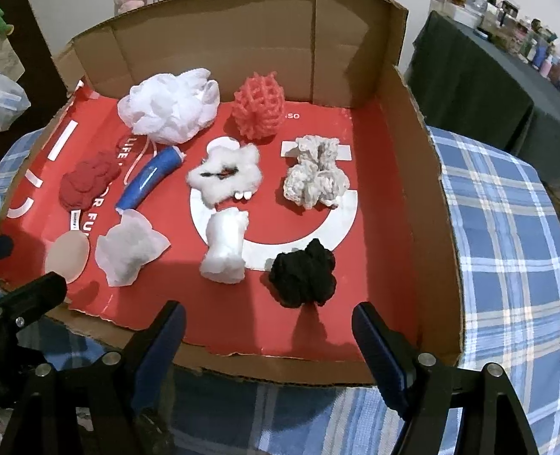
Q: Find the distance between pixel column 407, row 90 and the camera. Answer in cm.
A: 16.2
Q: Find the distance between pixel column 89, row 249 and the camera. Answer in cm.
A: 18.7
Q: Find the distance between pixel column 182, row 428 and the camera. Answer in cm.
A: 12.4
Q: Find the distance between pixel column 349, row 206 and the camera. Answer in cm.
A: 20.4
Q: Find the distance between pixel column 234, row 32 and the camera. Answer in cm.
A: 20.0
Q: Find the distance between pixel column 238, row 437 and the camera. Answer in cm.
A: 12.4
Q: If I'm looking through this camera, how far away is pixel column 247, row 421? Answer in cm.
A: 12.9
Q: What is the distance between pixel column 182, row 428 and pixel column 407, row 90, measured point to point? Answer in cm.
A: 28.5
